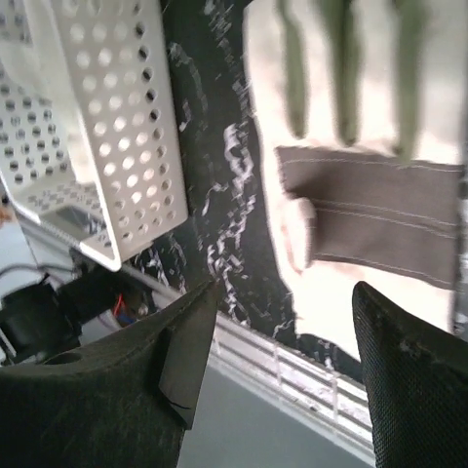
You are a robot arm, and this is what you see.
Q: Is the glove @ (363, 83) left or right of the fingertips from this viewpoint?
[A] right [B] left
A: A
Q: Relative to the gripper, is the fabric @ (320, 287) on the right or the left in this photo?
[A] left [B] right
A: B
Q: For the glove to reach the fabric @ (320, 287), which vertical direction in the image does it need to move?
[A] down [B] up
A: A
